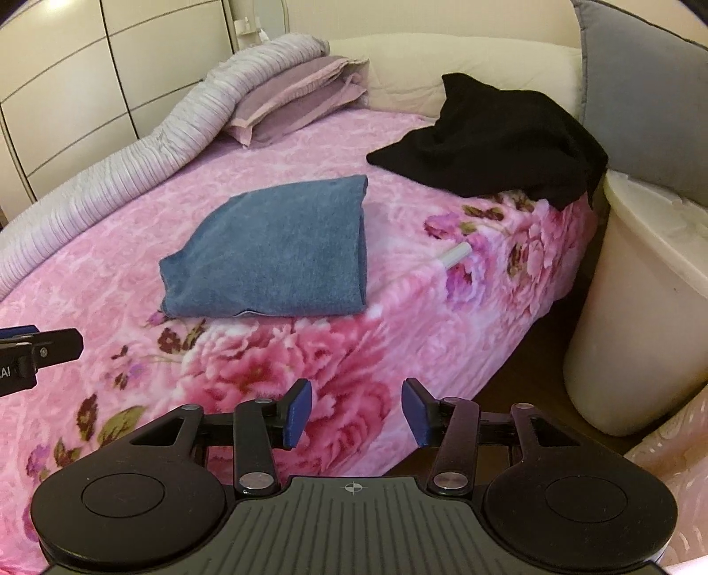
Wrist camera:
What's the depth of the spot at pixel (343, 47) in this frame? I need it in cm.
88.7 centimeters
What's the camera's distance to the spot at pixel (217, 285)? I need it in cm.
34.2 centimeters
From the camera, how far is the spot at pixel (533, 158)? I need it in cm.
41.3 centimeters
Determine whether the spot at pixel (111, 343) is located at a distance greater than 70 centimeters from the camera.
no
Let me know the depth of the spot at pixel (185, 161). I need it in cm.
80.3 centimeters
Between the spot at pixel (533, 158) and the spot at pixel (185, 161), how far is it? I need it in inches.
34.7 inches
